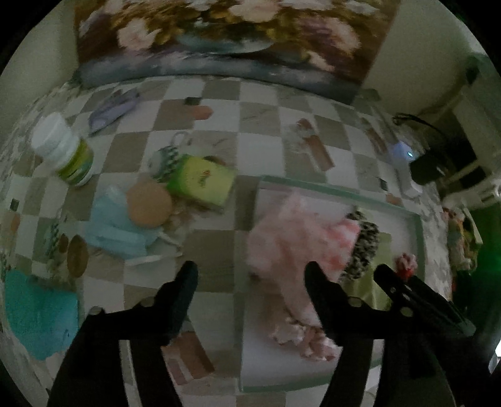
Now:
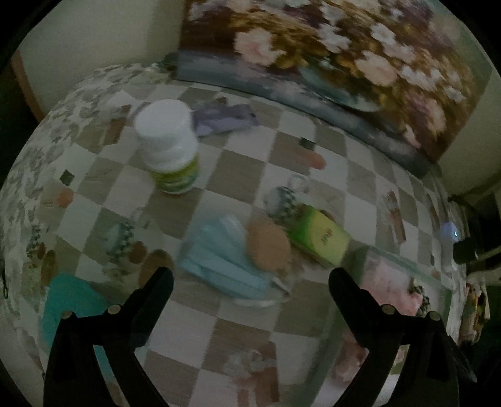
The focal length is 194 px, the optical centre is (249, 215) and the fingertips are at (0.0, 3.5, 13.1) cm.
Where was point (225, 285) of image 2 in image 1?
[117, 249]
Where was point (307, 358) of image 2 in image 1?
[226, 317]
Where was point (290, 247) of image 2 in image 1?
[170, 199]
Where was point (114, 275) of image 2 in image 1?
[53, 268]
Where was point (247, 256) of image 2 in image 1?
[128, 218]
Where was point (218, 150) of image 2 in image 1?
[111, 136]
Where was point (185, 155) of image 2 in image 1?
[68, 150]
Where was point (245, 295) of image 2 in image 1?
[130, 254]
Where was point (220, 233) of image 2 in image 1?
[107, 204]
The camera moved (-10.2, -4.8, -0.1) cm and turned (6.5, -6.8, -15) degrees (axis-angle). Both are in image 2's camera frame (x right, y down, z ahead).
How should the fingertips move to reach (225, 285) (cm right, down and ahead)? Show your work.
In image 1: (117, 249)
Lens distortion: too large to triangulate
Depth by eye ≈ 17.6 cm
Right of the camera ≈ -2.3 cm
Down from the camera ≈ 6.8 cm
From the fingertips = (right, down, depth) − fingertips = (-2.3, 6.8, 17.6) − (0.0, 3.5, 13.1) = (-2.3, 3.3, 4.5) cm
Between the fingers? no
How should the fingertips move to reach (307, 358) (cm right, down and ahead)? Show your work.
In image 1: (226, 317)
Lens distortion: too large to triangulate
Depth by eye ≈ 17.4 cm
Right of the camera ≈ 6.8 cm
Down from the camera ≈ 16.8 cm
From the fingertips = (right, down, depth) − fingertips = (6.8, 16.8, 17.4) − (0.0, 3.5, 13.1) = (6.8, 13.3, 4.3) cm
Between the fingers? no
